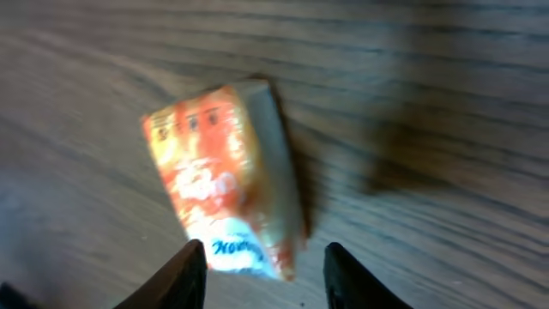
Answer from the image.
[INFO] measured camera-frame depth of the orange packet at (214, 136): 9.3 cm.
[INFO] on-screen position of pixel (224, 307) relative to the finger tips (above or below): Below.
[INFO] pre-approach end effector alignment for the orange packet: Left 1.9 cm, up 3.8 cm.
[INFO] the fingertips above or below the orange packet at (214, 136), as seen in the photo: Below.
